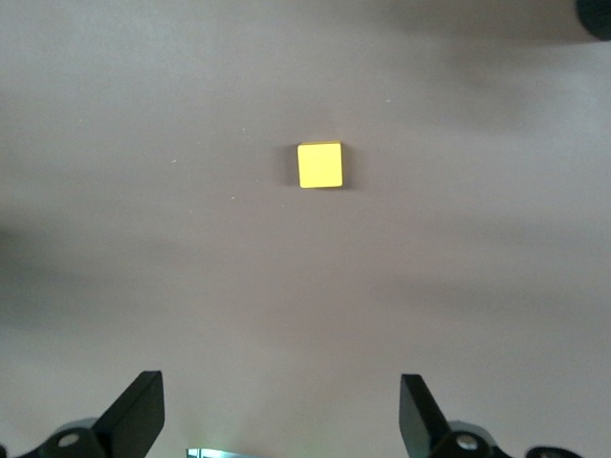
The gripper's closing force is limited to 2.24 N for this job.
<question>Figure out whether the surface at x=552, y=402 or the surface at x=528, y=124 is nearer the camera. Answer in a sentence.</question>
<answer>Between the surface at x=528, y=124 and the surface at x=552, y=402, the lens is nearest to the surface at x=528, y=124.</answer>
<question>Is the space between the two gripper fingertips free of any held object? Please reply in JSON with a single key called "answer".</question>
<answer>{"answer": "yes"}</answer>
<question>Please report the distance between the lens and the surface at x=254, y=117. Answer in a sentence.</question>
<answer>In camera coordinates, the surface at x=254, y=117 has a depth of 51 cm.</answer>
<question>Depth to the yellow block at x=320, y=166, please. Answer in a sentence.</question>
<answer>The depth at the yellow block at x=320, y=166 is 47 cm.</answer>
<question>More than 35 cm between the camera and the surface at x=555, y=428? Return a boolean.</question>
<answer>true</answer>
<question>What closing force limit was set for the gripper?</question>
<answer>2.24 N</answer>
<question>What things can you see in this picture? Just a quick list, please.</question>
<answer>Yellow block, grey surface, black gripper fingers, dark rounded object, bright greenish-white item at the bottom edge</answer>
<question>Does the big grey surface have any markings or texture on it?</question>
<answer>It is mostly smooth, with a few tiny pale specks and soft, blurry shadows.</answer>
